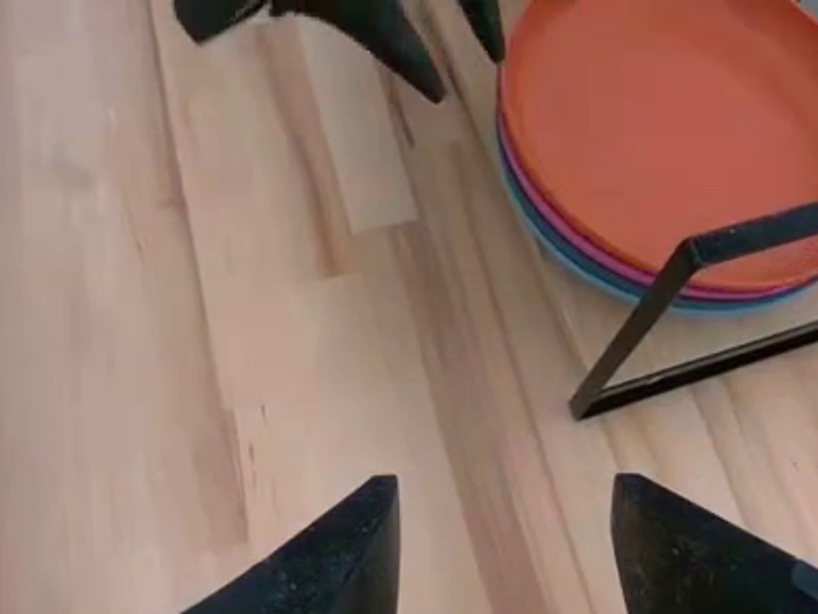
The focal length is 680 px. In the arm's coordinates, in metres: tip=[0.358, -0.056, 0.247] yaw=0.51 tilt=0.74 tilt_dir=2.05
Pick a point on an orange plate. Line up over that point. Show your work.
Orange plate: pixel (694, 118)
Going straight down, the gripper lands at: (462, 602)
Error right in the image ≈ 0.121 m
Error up in the image ≈ 0.239 m
Image right, in the arm's axes = (cos(yaw), sin(yaw)) = (cos(0.51), sin(0.51)) = (0.873, 0.488)
Image up, in the arm's axes = (-sin(yaw), cos(yaw)) = (-0.488, 0.873)
Move = error right × image right + error up × image up = 0.121 × (0.873, 0.488) + 0.239 × (-0.488, 0.873) = (-0.011, 0.268) m
New position = tip + move = (0.358, -0.056) + (-0.011, 0.268) = (0.347, 0.212) m
Length of the move = √((-0.011)² + 0.268²) = 0.268 m
Lined up to begin with (within 0.02 m)? 0.268 ≥ 0.02, so no
